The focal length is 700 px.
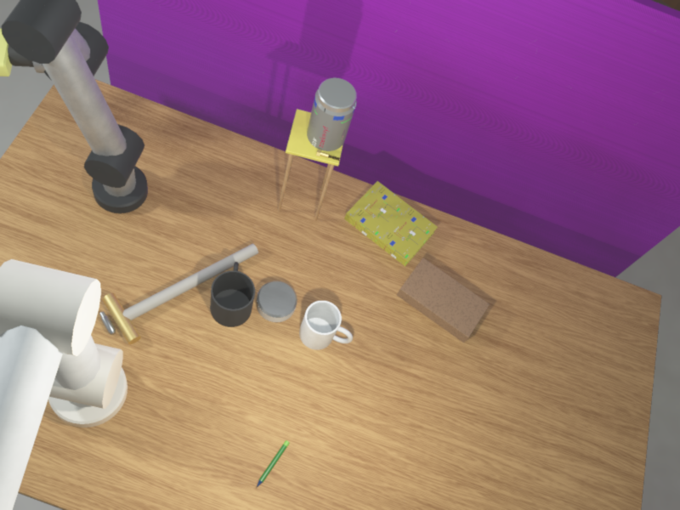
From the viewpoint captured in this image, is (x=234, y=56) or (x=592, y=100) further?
(x=234, y=56)

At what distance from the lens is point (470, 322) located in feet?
5.020

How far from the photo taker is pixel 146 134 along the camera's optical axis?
5.366ft

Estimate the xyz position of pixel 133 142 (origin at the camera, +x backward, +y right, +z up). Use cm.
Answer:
(-142.3, -41.9, 22.9)

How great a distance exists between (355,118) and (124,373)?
869 millimetres

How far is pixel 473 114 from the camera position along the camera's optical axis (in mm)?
1663

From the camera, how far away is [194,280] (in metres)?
1.466

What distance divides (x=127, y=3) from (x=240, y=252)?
0.709m

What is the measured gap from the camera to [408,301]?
61.16 inches

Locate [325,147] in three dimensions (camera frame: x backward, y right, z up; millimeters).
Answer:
(-1384, -29, 213)

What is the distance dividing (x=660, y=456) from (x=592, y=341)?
116.5cm

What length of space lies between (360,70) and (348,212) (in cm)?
34.2

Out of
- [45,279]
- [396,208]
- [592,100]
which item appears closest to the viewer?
[45,279]

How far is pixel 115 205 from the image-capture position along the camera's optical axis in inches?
59.09

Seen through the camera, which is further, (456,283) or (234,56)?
(234,56)

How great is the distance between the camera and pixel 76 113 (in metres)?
1.279

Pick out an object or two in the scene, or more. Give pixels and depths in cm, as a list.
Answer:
- pen (273, 462): 134.3 cm
- plug (107, 323): 140.0 cm
- hammer (169, 293): 144.3 cm
- mug (232, 297): 148.8 cm

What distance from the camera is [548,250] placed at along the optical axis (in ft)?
6.642
